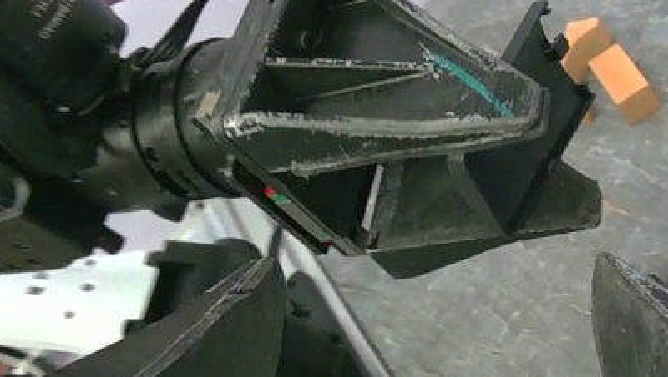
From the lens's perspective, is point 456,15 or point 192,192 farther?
point 456,15

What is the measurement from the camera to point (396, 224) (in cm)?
23.3

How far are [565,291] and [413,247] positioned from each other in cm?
23.9

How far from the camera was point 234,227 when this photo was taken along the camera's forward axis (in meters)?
0.661

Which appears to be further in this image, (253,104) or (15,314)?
(15,314)

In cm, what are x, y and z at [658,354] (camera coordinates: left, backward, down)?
(-4.6, -9.7, 2.4)

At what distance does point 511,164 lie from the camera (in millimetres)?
194

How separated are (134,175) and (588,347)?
0.875 ft

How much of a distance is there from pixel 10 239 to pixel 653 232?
33.2 centimetres

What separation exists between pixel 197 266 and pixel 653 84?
31.8 centimetres

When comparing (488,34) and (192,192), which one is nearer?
(192,192)

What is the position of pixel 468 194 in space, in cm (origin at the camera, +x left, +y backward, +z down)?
(-3.6, -19.1, 0.2)

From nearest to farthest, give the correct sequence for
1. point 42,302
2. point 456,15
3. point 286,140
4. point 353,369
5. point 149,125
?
point 286,140, point 149,125, point 42,302, point 353,369, point 456,15

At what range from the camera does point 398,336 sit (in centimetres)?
50.4

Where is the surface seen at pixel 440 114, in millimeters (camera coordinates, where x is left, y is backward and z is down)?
(-27, -179, -19)

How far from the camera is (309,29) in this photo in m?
0.221

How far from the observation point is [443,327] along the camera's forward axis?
479 millimetres

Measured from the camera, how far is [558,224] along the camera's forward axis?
0.655ft

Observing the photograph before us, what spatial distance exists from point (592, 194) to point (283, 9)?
0.104m

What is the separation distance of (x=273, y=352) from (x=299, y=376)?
13.95 inches

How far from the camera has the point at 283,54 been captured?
21.0 cm

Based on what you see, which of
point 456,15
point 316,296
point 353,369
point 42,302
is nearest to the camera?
point 42,302

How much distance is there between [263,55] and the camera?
0.673 feet
